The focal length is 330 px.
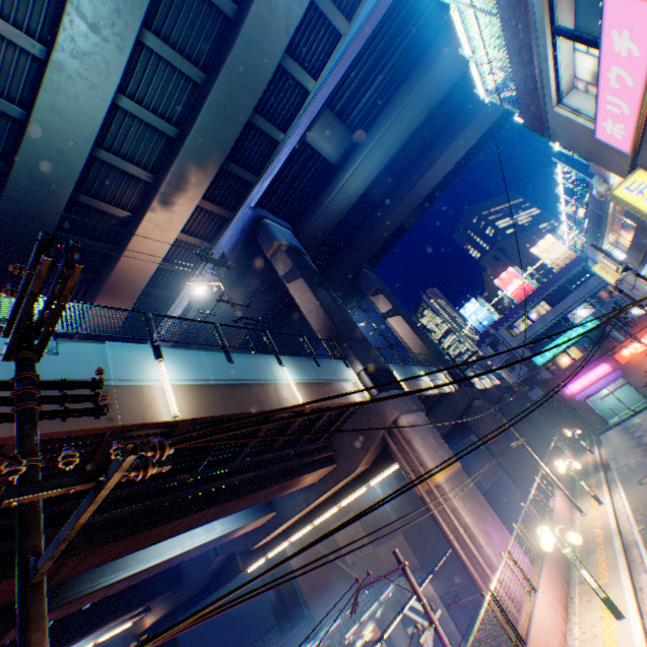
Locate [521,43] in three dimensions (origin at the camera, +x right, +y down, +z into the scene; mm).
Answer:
(5178, -7328, 8500)

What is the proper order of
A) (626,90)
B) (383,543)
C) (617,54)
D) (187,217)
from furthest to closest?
(383,543)
(187,217)
(626,90)
(617,54)

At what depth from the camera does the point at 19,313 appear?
4375mm

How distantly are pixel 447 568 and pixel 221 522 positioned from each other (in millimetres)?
19151

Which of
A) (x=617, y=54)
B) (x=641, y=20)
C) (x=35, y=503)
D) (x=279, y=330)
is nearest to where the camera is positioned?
(x=35, y=503)

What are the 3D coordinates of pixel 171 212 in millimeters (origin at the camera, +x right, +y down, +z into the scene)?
(-8727, -6333, 18586)

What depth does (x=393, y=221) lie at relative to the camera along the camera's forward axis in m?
31.0

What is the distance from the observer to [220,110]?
1599 cm

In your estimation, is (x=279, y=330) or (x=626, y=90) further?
(x=279, y=330)

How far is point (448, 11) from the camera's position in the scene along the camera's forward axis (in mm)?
20553

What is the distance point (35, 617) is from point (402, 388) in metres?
17.0

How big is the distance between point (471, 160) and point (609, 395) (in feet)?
102

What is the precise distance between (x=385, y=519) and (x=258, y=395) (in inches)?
797

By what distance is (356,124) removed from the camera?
23362mm

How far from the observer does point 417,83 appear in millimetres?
21789

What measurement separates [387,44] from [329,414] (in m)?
22.8

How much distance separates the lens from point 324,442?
1677 cm

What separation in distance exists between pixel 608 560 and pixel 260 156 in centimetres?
2516

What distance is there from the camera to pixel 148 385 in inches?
344

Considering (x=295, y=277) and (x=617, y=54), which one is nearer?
(x=617, y=54)

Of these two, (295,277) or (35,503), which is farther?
(295,277)

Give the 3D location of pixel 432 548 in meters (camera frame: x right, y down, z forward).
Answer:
(8.49, 17.64, 25.46)

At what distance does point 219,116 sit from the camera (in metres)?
16.2
